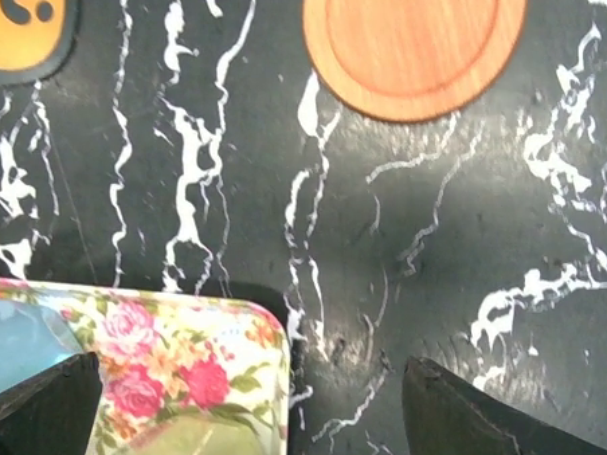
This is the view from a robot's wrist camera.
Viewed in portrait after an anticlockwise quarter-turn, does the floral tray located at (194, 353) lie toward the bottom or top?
Bottom
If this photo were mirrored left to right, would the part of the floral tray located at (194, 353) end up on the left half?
No
